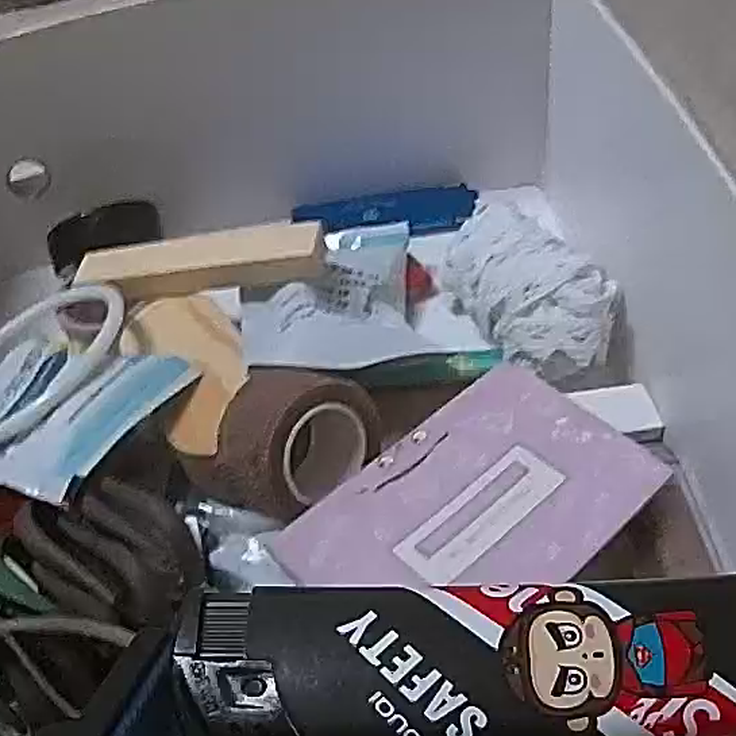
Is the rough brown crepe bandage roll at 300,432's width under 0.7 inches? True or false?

false

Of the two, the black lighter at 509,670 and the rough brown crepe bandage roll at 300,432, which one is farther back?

the rough brown crepe bandage roll

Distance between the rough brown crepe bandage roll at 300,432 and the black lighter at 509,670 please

0.133 meters

